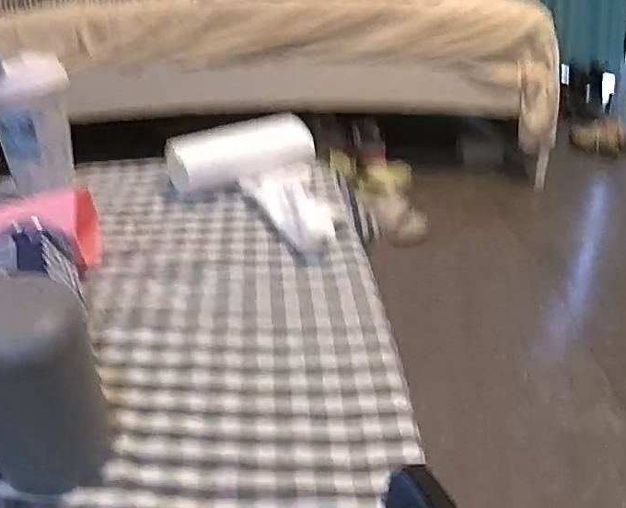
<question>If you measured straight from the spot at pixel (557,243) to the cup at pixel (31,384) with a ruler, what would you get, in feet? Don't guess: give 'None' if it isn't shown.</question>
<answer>About 5.2ft</answer>
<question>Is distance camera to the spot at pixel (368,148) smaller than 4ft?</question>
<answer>No</answer>
